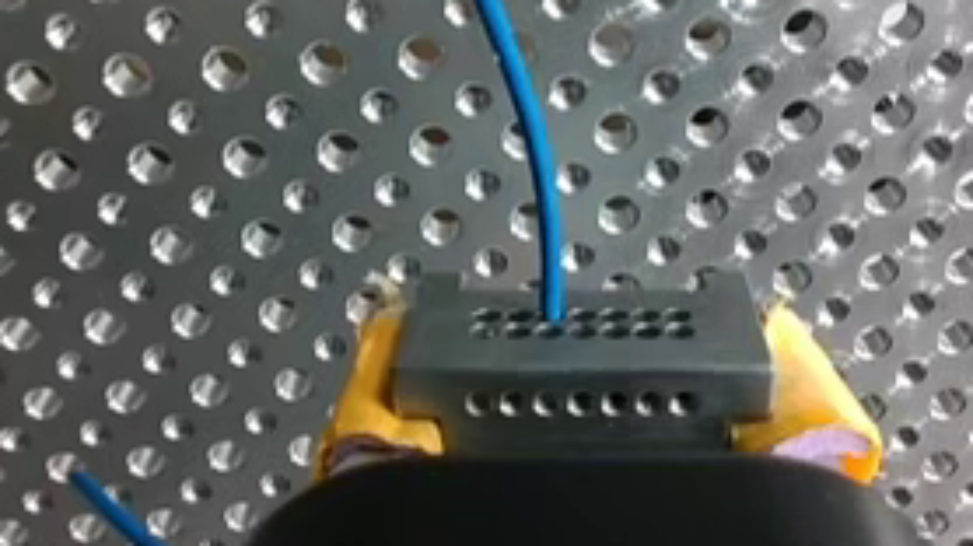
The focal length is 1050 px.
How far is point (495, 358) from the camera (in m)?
0.117
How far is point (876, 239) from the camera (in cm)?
24.5
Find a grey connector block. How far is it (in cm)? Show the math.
Pixel: (628, 379)
Edge pixels: (397, 364), (768, 364)
Size in the image = 768 − 397 = 371 px
Real size ≈ 4.1 cm
Distance from the camera = focal length × real size / size in the image = 1050 × 4.1 / 371 = 11.6 cm
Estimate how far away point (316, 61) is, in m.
0.221
